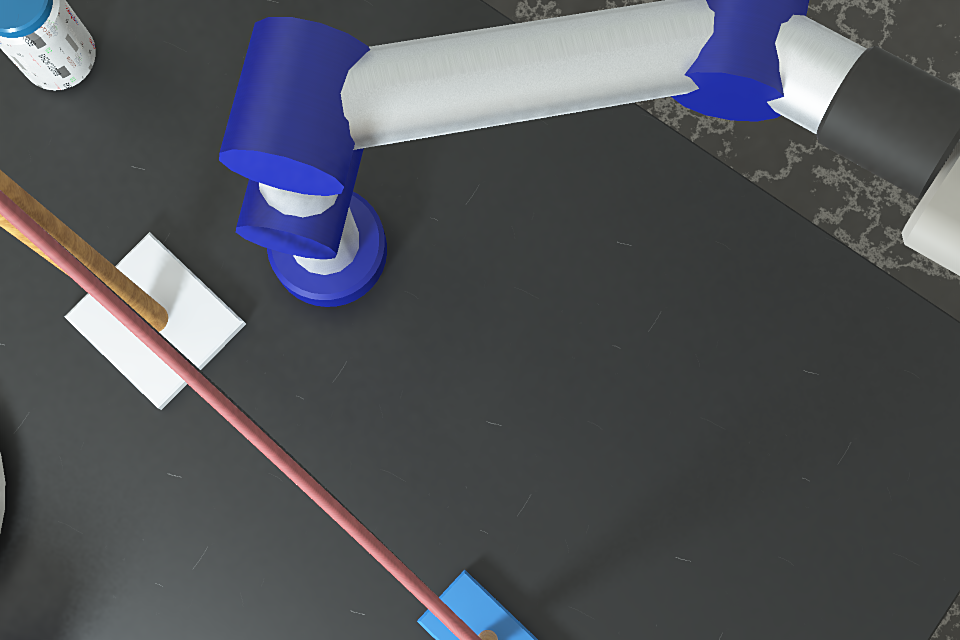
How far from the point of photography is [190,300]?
3.630 ft

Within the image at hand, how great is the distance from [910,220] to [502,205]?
0.438 m

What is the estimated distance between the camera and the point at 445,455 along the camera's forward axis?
1.096m

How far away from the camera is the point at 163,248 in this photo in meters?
1.115

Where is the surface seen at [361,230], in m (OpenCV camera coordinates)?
(-0.095, -0.072, 1.096)

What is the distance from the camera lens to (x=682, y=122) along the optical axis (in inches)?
72.78

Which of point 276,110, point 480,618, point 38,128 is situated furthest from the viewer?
point 38,128

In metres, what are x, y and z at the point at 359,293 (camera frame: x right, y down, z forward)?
(-0.097, -0.021, 1.104)

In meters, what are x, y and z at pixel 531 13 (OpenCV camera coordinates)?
(0.071, -0.422, 1.881)

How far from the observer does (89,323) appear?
3.620ft

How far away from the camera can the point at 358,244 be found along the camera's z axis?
108.9cm

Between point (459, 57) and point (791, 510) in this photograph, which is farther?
point (791, 510)

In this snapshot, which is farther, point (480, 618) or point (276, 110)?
point (480, 618)

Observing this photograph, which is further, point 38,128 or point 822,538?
point 38,128

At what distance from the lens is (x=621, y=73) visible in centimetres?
77.9

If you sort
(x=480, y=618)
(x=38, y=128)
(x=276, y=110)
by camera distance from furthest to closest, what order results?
(x=38, y=128), (x=480, y=618), (x=276, y=110)

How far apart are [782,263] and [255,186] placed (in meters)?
0.449

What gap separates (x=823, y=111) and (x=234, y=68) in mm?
563

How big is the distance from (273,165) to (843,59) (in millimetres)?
327

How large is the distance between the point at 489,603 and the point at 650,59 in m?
0.470

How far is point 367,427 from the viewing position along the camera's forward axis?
1.100 metres

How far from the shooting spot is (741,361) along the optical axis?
1.108m

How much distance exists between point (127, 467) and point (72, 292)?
6.02 inches
